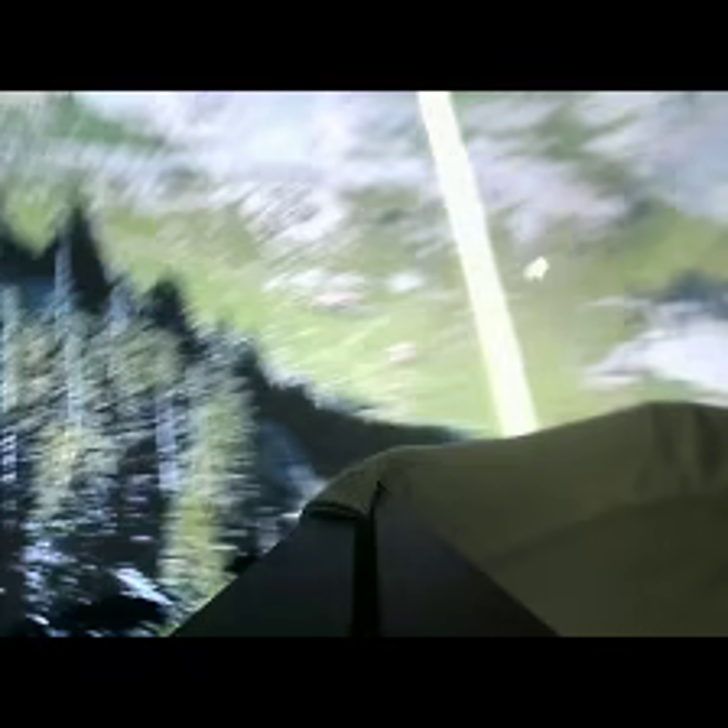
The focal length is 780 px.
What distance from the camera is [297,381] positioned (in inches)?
19.44

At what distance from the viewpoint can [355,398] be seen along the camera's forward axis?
50.9cm

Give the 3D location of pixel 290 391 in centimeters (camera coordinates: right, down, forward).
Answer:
(-3.1, 1.0, 49.0)

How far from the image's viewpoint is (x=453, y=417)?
54.2cm

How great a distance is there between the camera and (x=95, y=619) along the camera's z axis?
0.397 meters

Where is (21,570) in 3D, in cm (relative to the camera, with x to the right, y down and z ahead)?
(-16.0, 9.7, 39.1)

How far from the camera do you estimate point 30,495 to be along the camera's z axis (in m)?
0.405

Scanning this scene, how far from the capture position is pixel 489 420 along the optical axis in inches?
21.85

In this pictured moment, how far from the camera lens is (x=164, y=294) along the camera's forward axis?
472mm

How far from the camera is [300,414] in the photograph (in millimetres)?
488

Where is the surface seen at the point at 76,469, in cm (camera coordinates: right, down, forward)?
(-14.1, 5.0, 41.8)

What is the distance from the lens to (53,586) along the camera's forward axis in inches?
15.52
